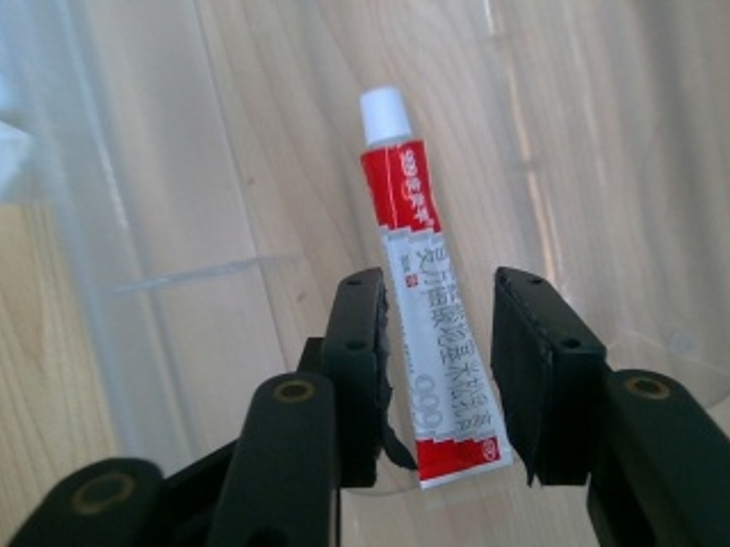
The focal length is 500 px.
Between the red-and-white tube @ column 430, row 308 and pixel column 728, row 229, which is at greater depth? Pixel column 728, row 229 is more distant.
